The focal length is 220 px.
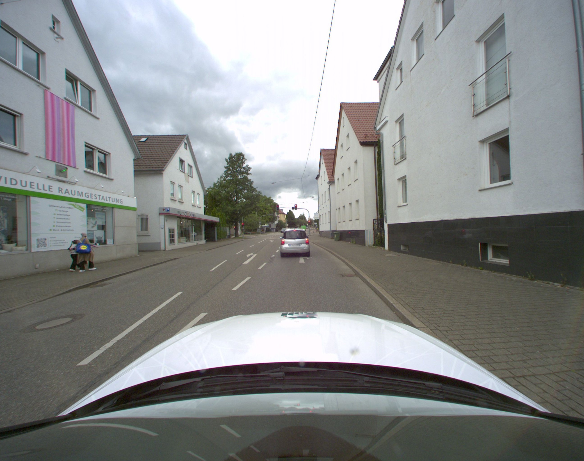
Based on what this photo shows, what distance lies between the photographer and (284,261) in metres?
10.8

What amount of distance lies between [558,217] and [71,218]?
55.6ft

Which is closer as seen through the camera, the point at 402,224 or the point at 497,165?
the point at 497,165

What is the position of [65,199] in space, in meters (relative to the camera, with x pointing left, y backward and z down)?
(10.48, -9.94, -1.33)

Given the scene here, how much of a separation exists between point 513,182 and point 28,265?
16229 mm

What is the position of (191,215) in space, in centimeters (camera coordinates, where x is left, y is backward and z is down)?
(1073, -2246, -140)

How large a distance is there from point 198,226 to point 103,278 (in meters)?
24.7

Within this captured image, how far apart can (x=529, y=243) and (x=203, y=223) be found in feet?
91.2

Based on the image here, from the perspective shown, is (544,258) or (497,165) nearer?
(544,258)

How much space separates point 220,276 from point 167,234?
45.8ft

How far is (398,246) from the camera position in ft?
36.5

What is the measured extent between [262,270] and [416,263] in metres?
5.67

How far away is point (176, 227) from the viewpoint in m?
20.1

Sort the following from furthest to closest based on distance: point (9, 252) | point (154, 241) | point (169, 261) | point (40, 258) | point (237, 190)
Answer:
point (237, 190)
point (154, 241)
point (169, 261)
point (40, 258)
point (9, 252)

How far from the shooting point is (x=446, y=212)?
25.5 ft

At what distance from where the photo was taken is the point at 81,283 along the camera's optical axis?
23.4 ft

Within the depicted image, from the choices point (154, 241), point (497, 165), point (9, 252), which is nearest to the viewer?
point (497, 165)

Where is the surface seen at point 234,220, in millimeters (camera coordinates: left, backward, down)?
(12721, -45236, -1865)

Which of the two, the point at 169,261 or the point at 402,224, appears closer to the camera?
the point at 402,224

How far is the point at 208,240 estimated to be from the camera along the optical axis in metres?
31.7

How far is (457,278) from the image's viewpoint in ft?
18.4

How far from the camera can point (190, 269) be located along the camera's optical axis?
9408mm

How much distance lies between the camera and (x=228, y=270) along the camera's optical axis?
8.57m
